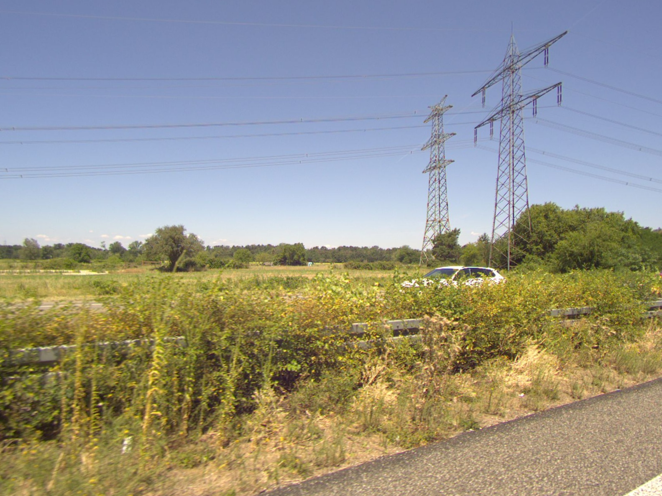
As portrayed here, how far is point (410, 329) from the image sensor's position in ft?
16.7

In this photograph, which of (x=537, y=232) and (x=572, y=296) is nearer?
(x=572, y=296)

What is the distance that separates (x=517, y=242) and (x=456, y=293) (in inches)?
3132

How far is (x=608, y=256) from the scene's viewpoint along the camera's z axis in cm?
5851

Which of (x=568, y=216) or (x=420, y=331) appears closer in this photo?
(x=420, y=331)

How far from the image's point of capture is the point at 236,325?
3669 mm

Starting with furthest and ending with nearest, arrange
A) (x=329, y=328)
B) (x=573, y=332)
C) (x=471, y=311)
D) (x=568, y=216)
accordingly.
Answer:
(x=568, y=216) > (x=573, y=332) > (x=471, y=311) > (x=329, y=328)

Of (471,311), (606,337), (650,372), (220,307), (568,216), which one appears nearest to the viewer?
(220,307)

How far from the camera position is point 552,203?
8107 cm

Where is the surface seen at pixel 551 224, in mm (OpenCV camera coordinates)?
(38288, -3919, 74328)

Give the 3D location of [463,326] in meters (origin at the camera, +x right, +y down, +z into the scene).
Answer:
(1.61, 0.92, 5.09)

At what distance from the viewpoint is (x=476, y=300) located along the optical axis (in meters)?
5.45

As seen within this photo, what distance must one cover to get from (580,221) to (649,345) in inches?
2922

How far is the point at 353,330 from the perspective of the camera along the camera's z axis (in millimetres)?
4359

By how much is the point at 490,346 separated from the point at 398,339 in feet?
5.33

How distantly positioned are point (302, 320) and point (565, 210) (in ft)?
274

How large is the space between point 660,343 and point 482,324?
3.78m

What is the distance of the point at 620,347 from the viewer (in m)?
6.07

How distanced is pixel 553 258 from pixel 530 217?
11.2 m

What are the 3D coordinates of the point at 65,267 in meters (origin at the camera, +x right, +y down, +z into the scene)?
(-50.18, 3.54, 74.75)

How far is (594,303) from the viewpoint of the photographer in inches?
286

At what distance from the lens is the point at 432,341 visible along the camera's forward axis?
4.74m

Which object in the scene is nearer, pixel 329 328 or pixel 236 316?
pixel 236 316
